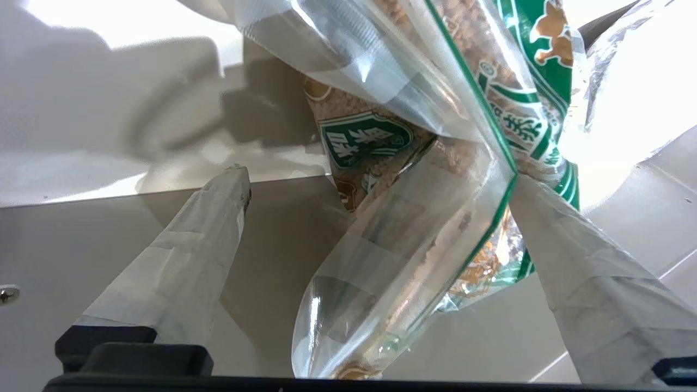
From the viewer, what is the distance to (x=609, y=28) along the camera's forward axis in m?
0.238

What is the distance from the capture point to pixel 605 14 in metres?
0.238

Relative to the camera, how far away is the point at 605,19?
9.38 inches

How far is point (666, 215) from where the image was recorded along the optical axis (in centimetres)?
33.8

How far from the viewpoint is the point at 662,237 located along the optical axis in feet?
1.009

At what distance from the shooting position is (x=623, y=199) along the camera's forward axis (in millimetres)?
340
